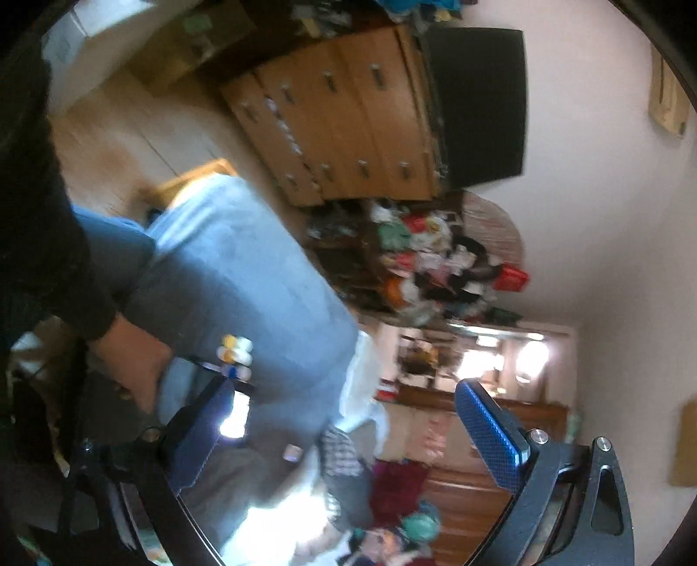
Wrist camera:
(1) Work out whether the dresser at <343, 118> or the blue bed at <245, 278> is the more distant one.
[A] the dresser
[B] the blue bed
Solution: A
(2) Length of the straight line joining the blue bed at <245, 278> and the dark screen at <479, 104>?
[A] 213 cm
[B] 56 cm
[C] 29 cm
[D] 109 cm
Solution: D
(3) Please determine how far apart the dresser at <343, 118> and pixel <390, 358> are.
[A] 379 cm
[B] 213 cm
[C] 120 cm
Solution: A
